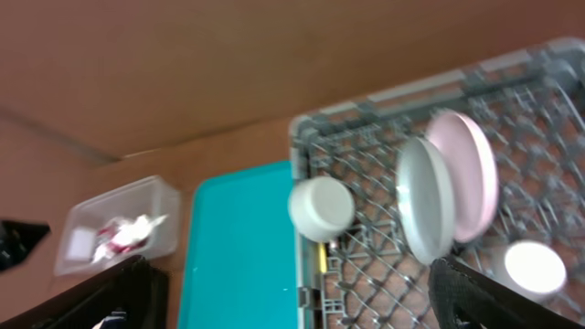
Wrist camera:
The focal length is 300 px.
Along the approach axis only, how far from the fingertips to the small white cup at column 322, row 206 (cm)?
Close to 34.6 cm.

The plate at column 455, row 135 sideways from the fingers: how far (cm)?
About 23.9 cm to the right.

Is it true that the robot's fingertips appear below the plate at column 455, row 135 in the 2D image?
Yes.

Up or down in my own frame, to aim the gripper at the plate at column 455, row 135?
To aim directly at the plate at column 455, row 135, the end effector must shift, in its own frame, down.

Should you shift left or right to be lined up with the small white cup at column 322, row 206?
Easy: right.

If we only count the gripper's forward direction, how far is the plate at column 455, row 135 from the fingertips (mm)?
338 mm from the fingertips.

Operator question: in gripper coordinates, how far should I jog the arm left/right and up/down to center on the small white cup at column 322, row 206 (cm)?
Go 5.1 cm to the right and 20.0 cm down.

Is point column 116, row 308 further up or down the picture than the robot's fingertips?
Point column 116, row 308 is further down in the picture.

